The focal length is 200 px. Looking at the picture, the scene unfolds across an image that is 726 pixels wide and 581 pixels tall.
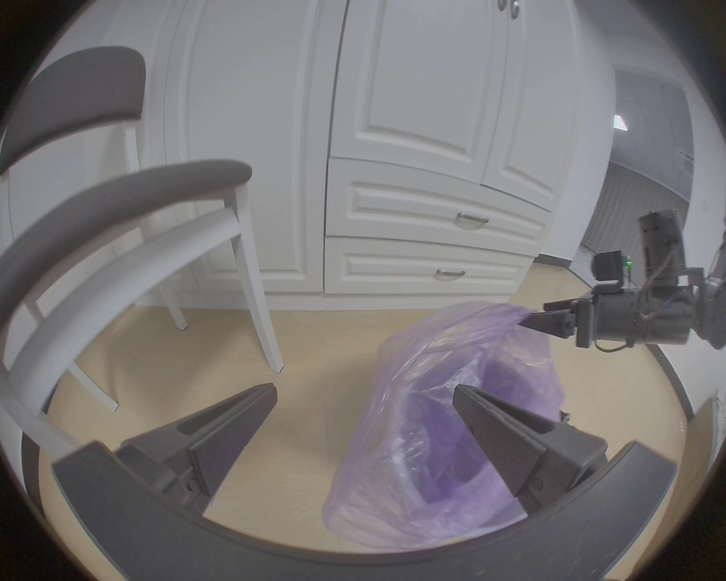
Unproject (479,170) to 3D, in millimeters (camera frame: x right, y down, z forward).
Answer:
(303, -313, 414)

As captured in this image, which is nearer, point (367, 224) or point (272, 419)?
point (272, 419)

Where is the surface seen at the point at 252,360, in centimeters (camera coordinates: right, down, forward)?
(-29.0, 18.3, 45.7)

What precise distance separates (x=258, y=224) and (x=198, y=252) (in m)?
0.292

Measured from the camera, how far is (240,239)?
0.244 m

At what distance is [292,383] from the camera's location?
0.426 m

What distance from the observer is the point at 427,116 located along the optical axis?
0.331 m

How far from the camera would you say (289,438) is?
0.324m

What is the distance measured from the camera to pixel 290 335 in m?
0.543

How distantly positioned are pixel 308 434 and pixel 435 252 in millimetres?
563

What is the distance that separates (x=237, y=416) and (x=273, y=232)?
0.467 metres

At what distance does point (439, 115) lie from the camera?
0.331 m

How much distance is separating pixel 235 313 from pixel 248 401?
62.5 cm

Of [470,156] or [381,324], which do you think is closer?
[470,156]

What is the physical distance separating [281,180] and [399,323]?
20.97 inches

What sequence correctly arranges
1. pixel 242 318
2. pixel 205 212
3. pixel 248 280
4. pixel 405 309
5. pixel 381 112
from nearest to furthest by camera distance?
1. pixel 248 280
2. pixel 381 112
3. pixel 205 212
4. pixel 242 318
5. pixel 405 309

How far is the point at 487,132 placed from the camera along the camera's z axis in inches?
13.95

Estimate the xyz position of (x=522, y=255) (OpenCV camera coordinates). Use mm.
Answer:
(597, -130, 601)

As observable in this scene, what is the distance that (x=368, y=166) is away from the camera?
1.272ft

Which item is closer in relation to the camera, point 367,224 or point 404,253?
point 367,224

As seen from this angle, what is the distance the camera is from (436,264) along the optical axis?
0.581 metres

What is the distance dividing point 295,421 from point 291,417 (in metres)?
0.015

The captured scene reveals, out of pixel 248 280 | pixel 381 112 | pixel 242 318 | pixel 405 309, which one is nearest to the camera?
pixel 248 280
